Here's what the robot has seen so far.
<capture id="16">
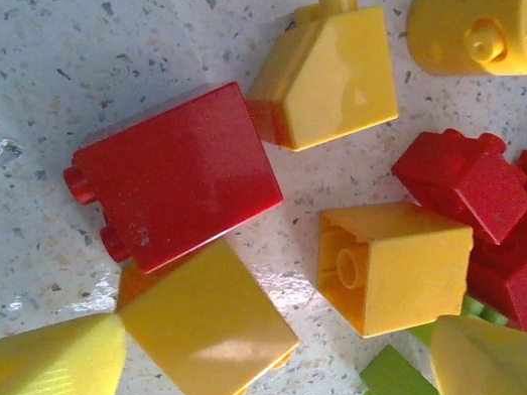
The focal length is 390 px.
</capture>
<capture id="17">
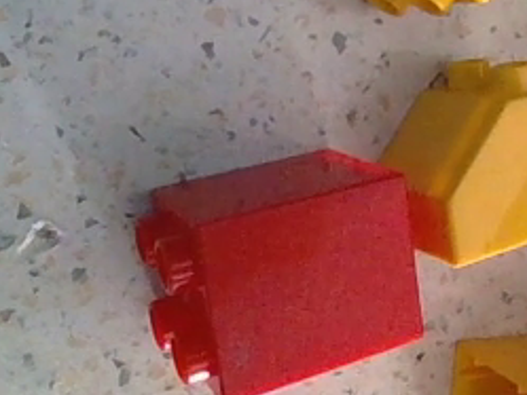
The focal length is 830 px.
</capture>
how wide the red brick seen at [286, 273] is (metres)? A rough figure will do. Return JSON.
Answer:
{"answer_m": 0.05}
